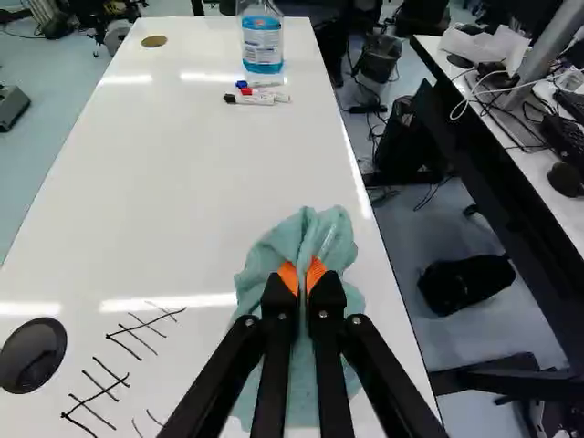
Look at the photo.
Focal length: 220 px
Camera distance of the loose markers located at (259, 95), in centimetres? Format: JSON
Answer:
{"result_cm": 52.5}
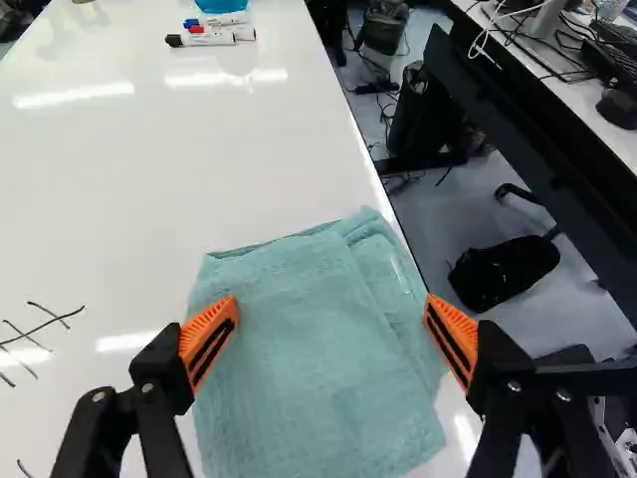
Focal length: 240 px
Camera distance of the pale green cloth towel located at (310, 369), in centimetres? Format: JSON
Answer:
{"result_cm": 16.1}
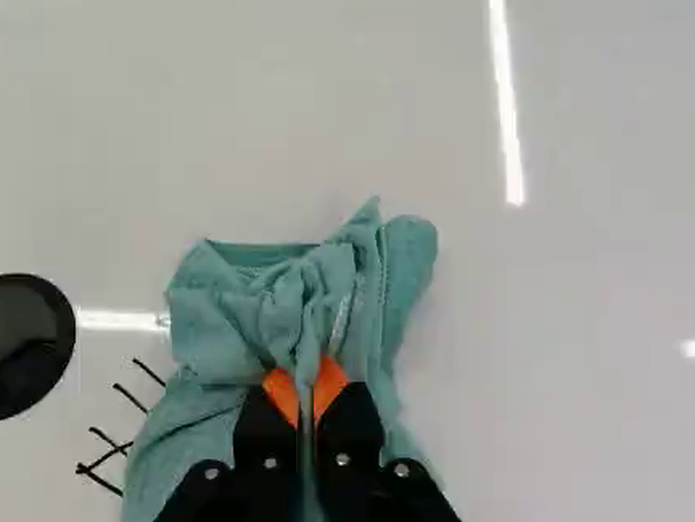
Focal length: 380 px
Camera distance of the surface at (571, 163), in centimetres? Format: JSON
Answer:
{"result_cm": 27.9}
